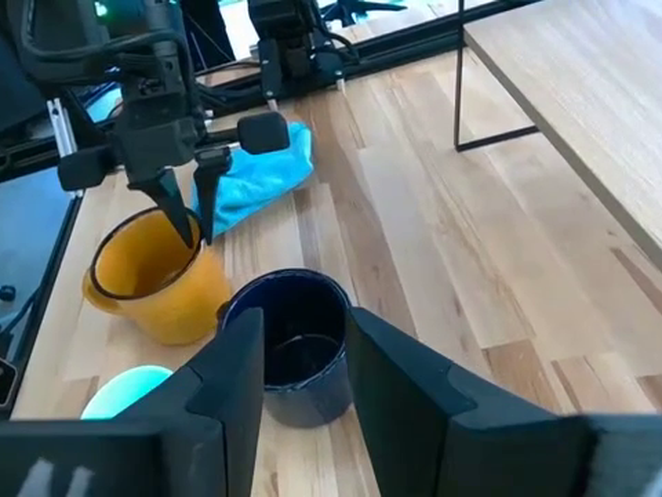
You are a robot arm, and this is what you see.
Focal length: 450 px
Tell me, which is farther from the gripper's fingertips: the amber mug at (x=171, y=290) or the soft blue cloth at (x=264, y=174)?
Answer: soft blue cloth
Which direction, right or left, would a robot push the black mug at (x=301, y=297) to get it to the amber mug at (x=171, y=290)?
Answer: left
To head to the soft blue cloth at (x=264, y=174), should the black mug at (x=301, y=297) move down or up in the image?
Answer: up
